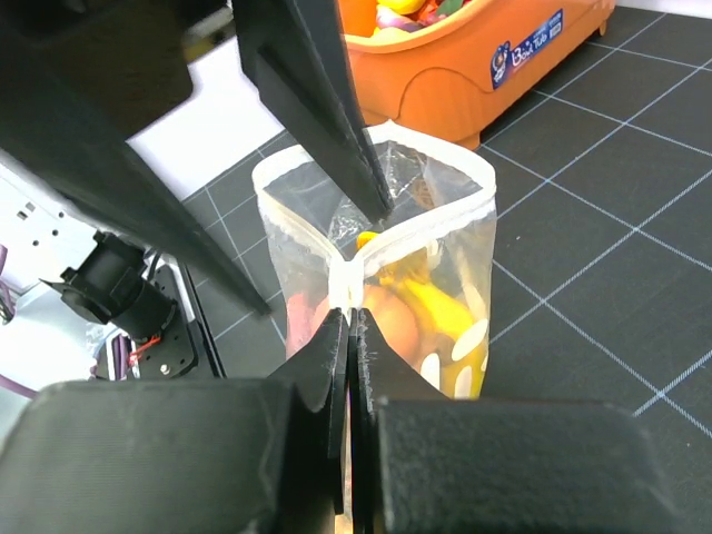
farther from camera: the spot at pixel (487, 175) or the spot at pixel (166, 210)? The spot at pixel (487, 175).
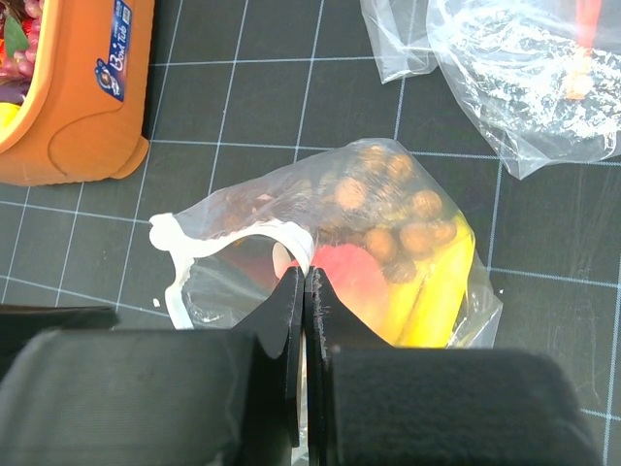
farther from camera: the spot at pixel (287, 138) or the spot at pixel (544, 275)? The spot at pixel (287, 138).
